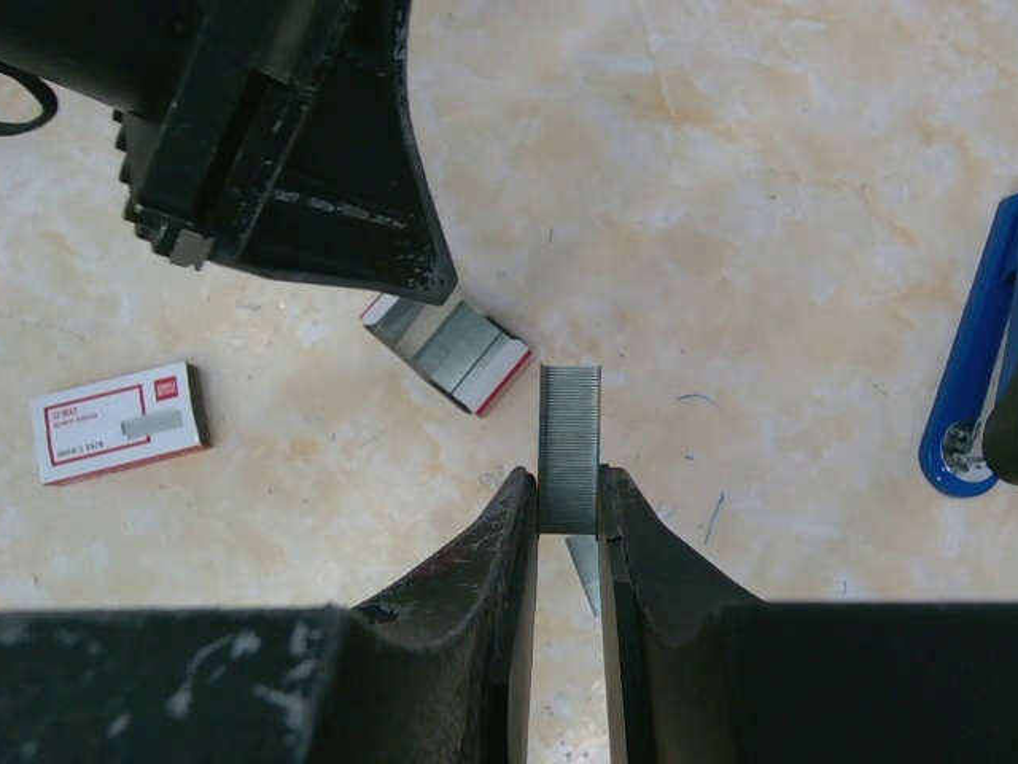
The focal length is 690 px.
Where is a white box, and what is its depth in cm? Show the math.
Pixel: (121, 422)
Endpoints: (36, 444), (201, 403)
Size in pixels = sqrt((201 - 36)**2 + (444 - 403)**2) = 170 px
True size ~ 7.1 cm
Depth = focal length * true size / size in pixels = 690 * 7.1 / 170 = 28.8 cm
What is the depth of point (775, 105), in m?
0.349
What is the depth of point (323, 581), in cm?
30.2
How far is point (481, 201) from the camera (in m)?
0.334
